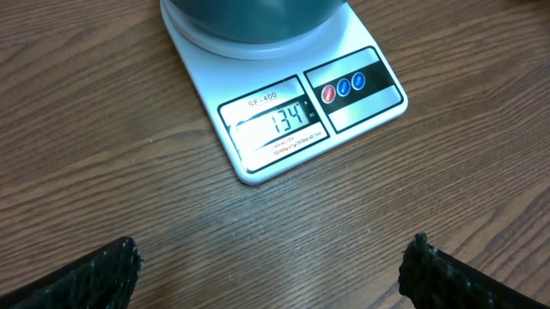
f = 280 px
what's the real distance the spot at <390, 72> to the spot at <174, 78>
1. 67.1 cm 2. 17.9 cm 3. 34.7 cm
2
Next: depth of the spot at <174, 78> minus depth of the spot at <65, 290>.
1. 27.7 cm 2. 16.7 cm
2
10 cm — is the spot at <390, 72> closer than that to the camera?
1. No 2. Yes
1
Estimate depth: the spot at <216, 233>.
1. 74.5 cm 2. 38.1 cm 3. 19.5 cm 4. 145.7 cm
3
